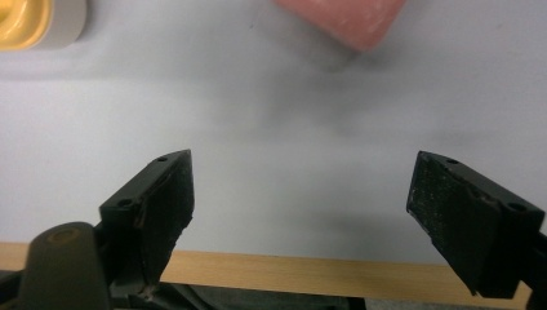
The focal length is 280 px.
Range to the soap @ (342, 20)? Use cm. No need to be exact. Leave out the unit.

10

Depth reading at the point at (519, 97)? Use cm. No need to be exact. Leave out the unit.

13

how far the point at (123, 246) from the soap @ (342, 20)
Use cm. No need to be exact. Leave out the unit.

10

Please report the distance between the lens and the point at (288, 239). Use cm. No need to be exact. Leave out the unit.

17

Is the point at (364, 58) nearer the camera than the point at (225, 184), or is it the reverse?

point at (364, 58)

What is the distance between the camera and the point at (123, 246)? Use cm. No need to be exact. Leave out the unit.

7

